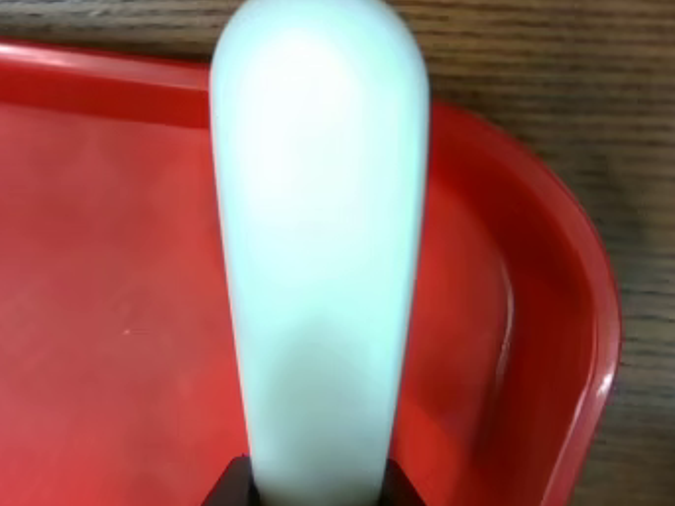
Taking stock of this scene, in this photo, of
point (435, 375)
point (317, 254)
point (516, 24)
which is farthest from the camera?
point (435, 375)

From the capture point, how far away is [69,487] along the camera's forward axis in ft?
0.503

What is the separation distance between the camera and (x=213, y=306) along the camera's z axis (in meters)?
0.131

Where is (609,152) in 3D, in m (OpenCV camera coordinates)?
(0.048, -0.018, 0.115)

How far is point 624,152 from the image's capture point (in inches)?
4.51

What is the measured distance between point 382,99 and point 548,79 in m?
0.061

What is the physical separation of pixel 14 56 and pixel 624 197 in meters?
0.109

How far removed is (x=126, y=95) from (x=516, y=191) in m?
0.068

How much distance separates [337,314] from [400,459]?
0.084m

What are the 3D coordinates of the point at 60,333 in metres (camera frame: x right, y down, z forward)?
(-0.060, 0.018, 0.136)

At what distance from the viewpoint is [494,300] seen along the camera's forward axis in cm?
12.5

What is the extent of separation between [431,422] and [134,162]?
0.267ft

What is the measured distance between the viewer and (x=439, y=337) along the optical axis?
12.9 cm

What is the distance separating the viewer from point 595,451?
14.4 cm

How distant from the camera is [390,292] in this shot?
69 millimetres

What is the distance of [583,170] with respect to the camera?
0.116m

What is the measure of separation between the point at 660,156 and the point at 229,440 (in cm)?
10.5

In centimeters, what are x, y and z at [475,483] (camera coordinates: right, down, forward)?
(3.1, 5.1, 14.2)

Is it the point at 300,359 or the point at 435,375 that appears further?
the point at 435,375

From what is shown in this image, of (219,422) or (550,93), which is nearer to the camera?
(550,93)

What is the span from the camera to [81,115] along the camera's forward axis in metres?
0.115

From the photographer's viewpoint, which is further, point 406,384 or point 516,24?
point 406,384

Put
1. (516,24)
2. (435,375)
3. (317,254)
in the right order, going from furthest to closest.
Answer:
(435,375) > (516,24) > (317,254)
